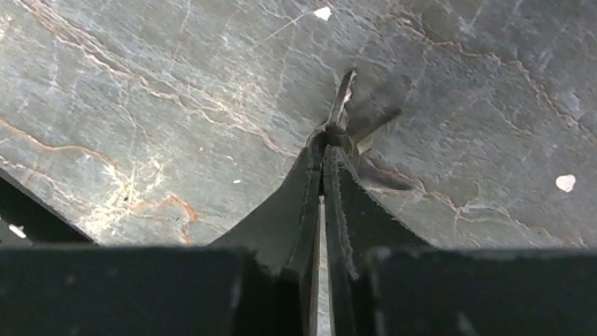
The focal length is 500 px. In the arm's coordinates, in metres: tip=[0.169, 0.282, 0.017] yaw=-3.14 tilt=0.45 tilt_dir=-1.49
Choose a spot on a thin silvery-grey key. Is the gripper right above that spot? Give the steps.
Thin silvery-grey key: at (343, 98)
Going straight down, the gripper lands at: (325, 138)
Offset right in the picture ≈ 0.005 m
Offset up in the picture ≈ 0.015 m
Picture right, in the arm's axes = (cos(yaw), sin(yaw)) = (cos(-3.14), sin(-3.14)) = (-1.000, -0.002)
Picture up, in the arm's axes = (-sin(yaw), cos(yaw)) = (0.002, -1.000)
Move = offset right × picture right + offset up × picture up = 0.005 × (-1.000, -0.002) + 0.015 × (0.002, -1.000) = (-0.005, -0.015) m
New position = tip + move = (0.169, 0.282) + (-0.005, -0.015) = (0.164, 0.267) m
Length of the move = √((-0.005)² + (-0.015)²) = 0.016 m
Lined up (within 0.02 m)? 0.016 < 0.02, so yes
